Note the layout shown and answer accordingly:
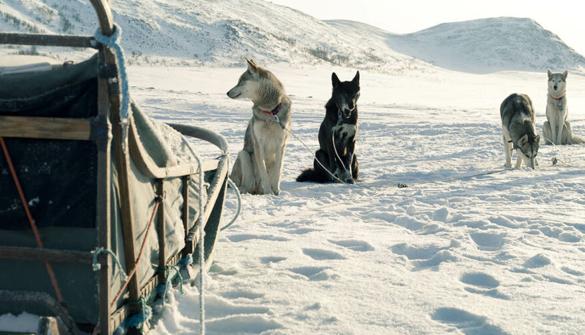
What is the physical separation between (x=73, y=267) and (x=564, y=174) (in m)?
7.63

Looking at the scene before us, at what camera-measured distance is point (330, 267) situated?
4118mm

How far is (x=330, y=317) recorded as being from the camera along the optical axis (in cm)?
322

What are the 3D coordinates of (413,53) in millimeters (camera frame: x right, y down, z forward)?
(14557, -13724, 73397)

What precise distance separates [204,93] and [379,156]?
11.5 metres

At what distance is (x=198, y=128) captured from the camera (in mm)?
4678

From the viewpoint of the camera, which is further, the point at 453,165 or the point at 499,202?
the point at 453,165

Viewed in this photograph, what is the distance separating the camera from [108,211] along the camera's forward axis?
2.42 m

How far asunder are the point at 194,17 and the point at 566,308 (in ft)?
172

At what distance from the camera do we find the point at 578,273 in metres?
3.99

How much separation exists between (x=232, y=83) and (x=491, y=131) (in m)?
14.7

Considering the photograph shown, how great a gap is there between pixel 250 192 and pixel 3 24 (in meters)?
38.5

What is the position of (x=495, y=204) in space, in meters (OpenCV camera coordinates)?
(2.13, 0.38, 6.43)

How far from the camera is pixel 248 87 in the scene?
7.17m

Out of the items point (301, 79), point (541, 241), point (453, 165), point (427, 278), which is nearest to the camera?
point (427, 278)

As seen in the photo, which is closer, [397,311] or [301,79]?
[397,311]

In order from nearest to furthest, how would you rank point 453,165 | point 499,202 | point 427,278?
point 427,278 < point 499,202 < point 453,165

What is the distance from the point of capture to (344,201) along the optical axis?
6835 millimetres

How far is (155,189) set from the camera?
297 centimetres

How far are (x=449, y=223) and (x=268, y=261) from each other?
1978mm

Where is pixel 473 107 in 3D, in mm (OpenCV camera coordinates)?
(6845, -2273, 23037)

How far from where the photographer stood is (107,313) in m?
2.47

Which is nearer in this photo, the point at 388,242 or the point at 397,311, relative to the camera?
the point at 397,311
